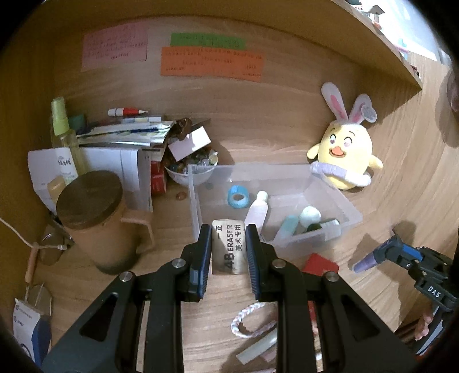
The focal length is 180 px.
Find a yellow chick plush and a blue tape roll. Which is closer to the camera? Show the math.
Yellow chick plush: at (344, 149), depth: about 34.9 cm
Blue tape roll: at (235, 190), depth: about 30.4 cm
Depths: 30.4 < 34.9
Answer: blue tape roll
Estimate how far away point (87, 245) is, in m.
0.135
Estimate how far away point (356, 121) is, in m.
0.349
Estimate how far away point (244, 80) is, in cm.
32.0
